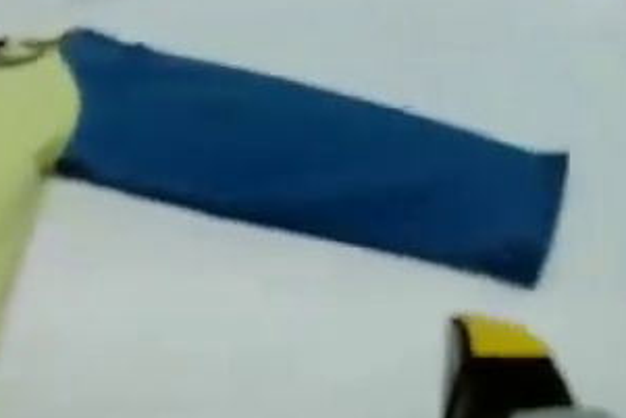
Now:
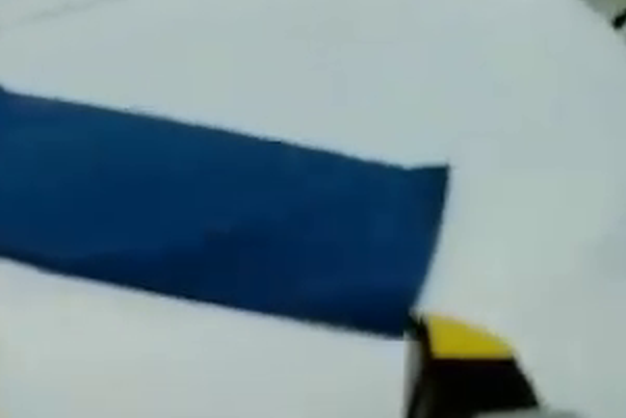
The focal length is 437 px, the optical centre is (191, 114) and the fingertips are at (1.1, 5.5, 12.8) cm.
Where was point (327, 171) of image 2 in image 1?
[458, 147]
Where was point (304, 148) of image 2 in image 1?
[437, 124]
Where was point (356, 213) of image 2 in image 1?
[487, 184]
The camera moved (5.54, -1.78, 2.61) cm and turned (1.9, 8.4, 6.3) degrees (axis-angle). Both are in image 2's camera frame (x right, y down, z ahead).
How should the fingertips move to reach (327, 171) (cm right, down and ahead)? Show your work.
In image 1: (458, 147)
Lens distortion: too large to triangulate
Depth ≈ 20.6 cm
Right of the camera ≈ 6.7 cm
Down from the camera ≈ 2.8 cm
Offset = (right, down, depth) - fingertips = (6.7, 2.8, 20.6) - (1.1, 5.5, 12.8) = (5.6, -2.7, 7.8) cm
If I closed now, would that point be between the fingertips? no
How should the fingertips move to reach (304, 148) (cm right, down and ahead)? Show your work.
In image 1: (437, 124)
Lens distortion: too large to triangulate
Depth ≈ 22.2 cm
Right of the camera ≈ 5.9 cm
Down from the camera ≈ 1.8 cm
Offset = (right, down, depth) - fingertips = (5.9, 1.8, 22.2) - (1.1, 5.5, 12.8) = (4.8, -3.7, 9.4) cm
If I closed now, would that point be between the fingertips? no
